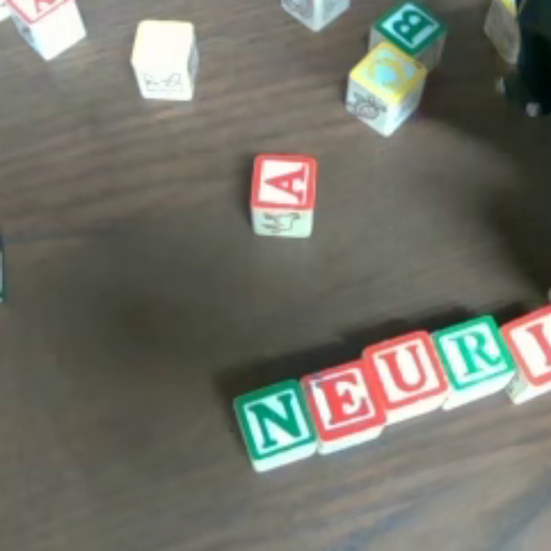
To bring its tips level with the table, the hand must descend 243 millimeters.
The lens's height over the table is 344 millimeters.
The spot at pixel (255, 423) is 29 millimeters above the table.
